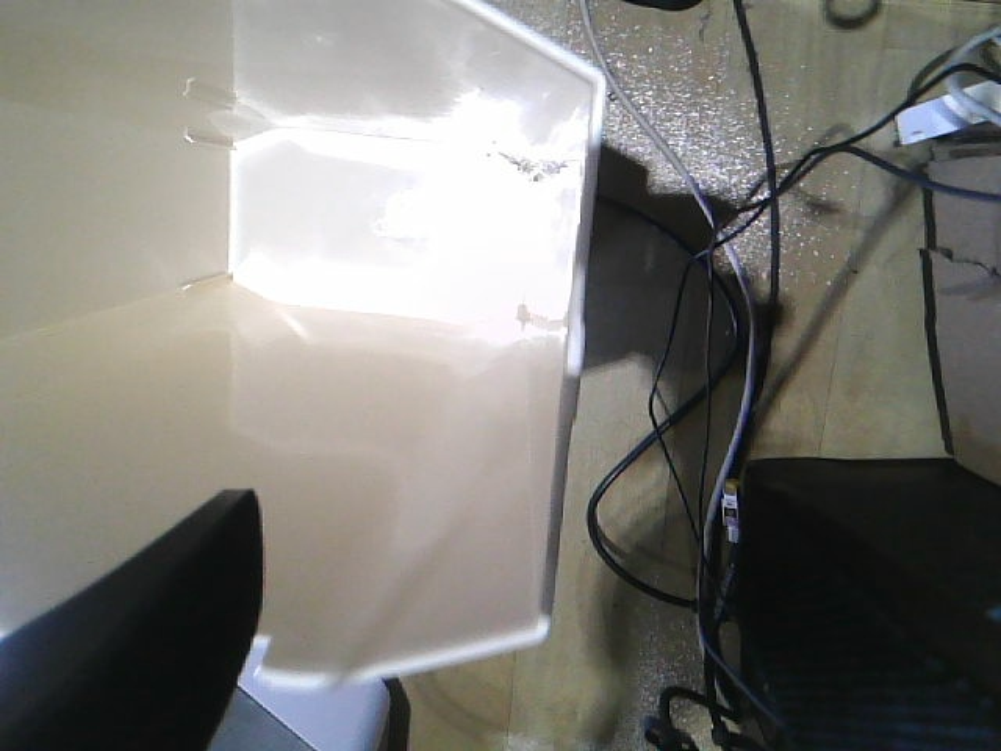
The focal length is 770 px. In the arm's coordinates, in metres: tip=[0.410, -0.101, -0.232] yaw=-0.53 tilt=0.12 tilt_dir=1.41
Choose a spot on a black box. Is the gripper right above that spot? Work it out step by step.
Black box: pixel (876, 610)
Spot straight below the gripper: (521, 216)
Error right in the picture ~ 0.040 m
Error up in the picture ~ 0.013 m (measured parallel to the ground, though from here the point appears below the landing spot)
Picture right, in the arm's axes = (cos(yaw), sin(yaw)) = (cos(-0.53), sin(-0.53)) = (0.863, -0.506)
Picture up, in the arm's axes = (-sin(yaw), cos(yaw)) = (0.506, 0.863)
Move = error right * picture right + error up * picture up = 0.040 * (0.863, -0.506) + 0.013 * (0.506, 0.863) = (0.041, -0.009) m
Goal = tip + move = (0.410, -0.101) + (0.041, -0.009) = (0.451, -0.110) m
Distance to move = sqrt(0.041**2 + (-0.009)**2) = 0.042 m
Lined up (within 0.02 m)? 0.042 >= 0.02, so no
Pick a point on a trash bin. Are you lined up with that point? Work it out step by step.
Trash bin: pixel (391, 391)
Spot straight below the gripper: (521, 216)
Error right in the picture ~ -0.076 m
Error up in the picture ~ -0.090 m
Picture right, in the arm's axes = (cos(yaw), sin(yaw)) = (cos(-0.53), sin(-0.53)) = (0.863, -0.506)
Picture up, in the arm's axes = (-sin(yaw), cos(yaw)) = (0.506, 0.863)
Move = error right * picture right + error up * picture up = -0.076 * (0.863, -0.506) + (-0.090) * (0.506, 0.863) = (-0.111, -0.039) m
Goal = tip + move = (0.410, -0.101) + (-0.111, -0.039) = (0.299, -0.140) m
Distance to move = sqrt((-0.111)**2 + (-0.039)**2) = 0.118 m
Lined up (within 0.02 m)? 0.118 >= 0.02, so no
